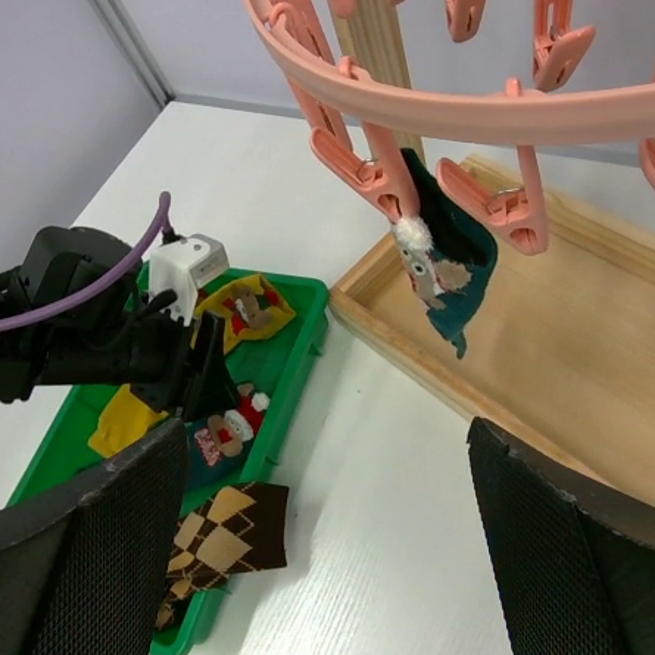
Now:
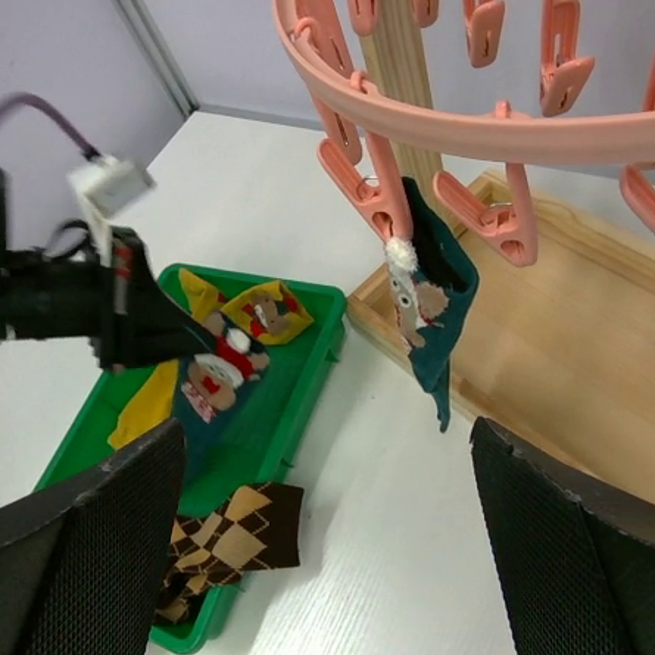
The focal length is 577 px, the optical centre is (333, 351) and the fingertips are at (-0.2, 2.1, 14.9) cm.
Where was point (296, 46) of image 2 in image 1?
[273, 34]
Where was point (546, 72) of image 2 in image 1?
[540, 46]
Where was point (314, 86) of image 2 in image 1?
[294, 73]
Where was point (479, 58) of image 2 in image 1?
[460, 32]
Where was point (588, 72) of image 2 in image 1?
[587, 44]
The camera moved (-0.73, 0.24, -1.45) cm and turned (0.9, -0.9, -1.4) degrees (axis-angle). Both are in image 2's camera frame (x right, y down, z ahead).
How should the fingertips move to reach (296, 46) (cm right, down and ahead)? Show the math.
Same point in image 1: (273, 34)
Lens distortion: small
Corrected for the turn = (273, 34) rotated by (-0.9, 0.9, 1.4) degrees = (290, 45)
Disparity in x = 290 - 296 = -6 px, too small to triangulate
Estimated depth: about 24.1 cm
Right of the camera: about -1.5 cm
Down from the camera: about -12.9 cm
Offset = (right, down, depth) - fingertips = (-1.5, -12.9, 24.1) - (-0.2, 2.1, 14.9) = (-1.3, -15.0, 9.2) cm
Is that point where the fingertips would close? no
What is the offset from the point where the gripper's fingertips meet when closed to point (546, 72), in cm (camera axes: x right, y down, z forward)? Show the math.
Same point in image 1: (540, 46)
Lens distortion: too large to triangulate
Estimated depth: about 25.4 cm
Right of the camera: about 9.5 cm
Down from the camera: about -12.4 cm
Offset = (right, down, depth) - fingertips = (9.5, -12.4, 25.4) - (-0.2, 2.1, 14.9) = (9.7, -14.5, 10.5) cm
Is that point where the fingertips would close? no
